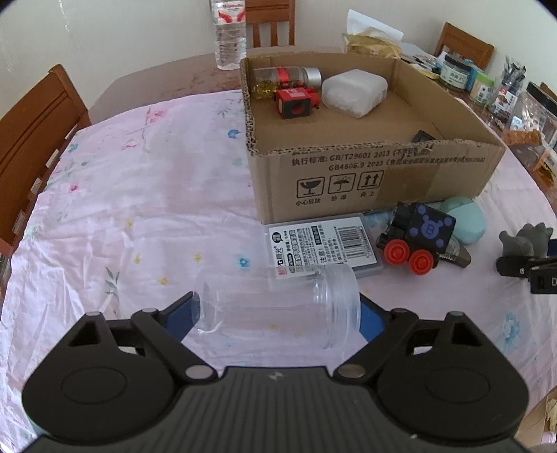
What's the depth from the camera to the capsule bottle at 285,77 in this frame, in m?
0.291 m, roughly.

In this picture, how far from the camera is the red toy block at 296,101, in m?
0.272 m or so.

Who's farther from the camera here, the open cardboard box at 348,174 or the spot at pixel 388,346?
Farther: the open cardboard box at 348,174

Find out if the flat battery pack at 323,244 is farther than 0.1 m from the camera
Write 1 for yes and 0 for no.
1

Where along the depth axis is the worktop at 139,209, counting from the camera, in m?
Somewhere near 0.227 m.

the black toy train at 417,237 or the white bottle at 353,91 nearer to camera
The black toy train, it seems.

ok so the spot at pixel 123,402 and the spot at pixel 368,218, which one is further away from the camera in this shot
Probably the spot at pixel 368,218.

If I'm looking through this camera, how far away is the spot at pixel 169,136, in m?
0.298 m, roughly.

